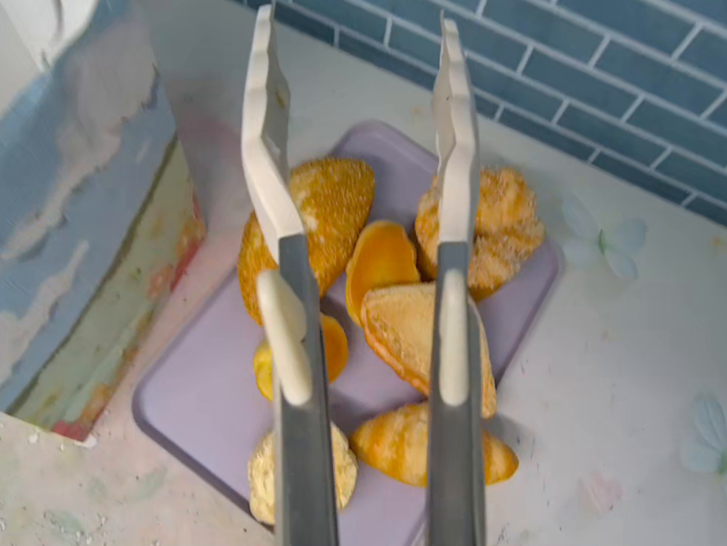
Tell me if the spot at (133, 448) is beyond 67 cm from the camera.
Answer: No.
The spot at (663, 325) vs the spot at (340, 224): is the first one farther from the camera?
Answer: Yes.
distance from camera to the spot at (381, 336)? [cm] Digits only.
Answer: 42.6
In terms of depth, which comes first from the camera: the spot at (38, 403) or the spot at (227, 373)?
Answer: spot at (38, 403)
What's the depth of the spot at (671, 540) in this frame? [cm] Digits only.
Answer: 44.5
